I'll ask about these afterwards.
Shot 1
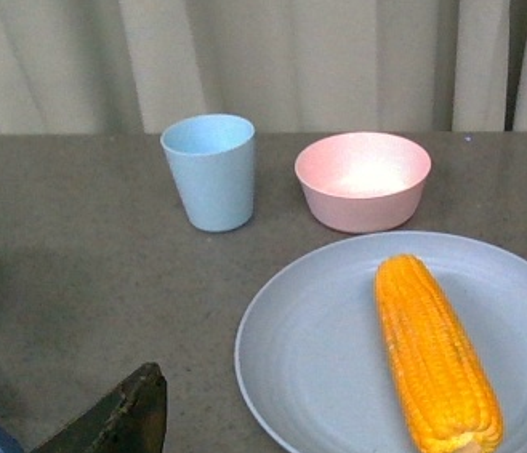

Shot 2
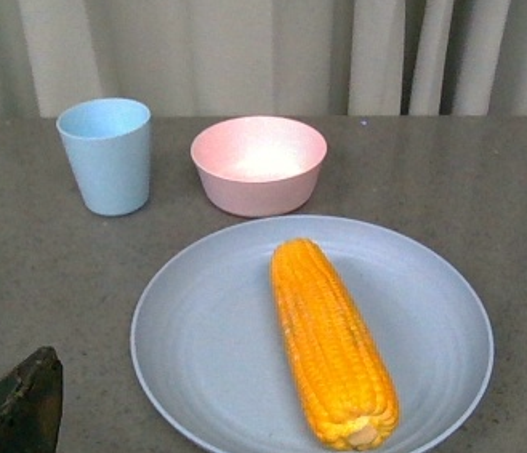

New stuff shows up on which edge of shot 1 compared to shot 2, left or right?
left
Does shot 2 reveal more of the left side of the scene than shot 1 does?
no
